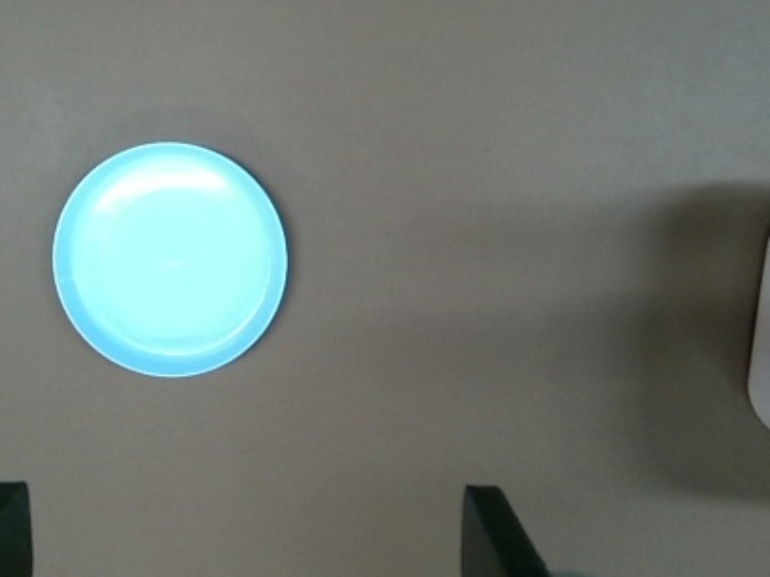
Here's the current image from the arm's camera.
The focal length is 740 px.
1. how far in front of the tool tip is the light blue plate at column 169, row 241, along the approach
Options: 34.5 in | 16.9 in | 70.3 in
16.9 in
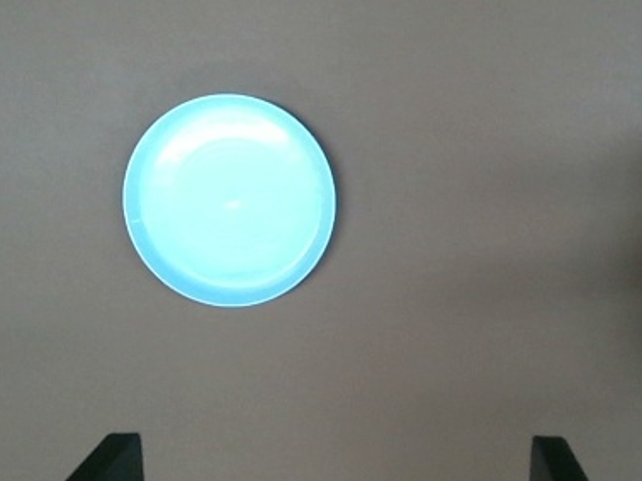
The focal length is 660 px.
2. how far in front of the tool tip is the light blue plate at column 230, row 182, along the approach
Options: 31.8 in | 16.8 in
16.8 in
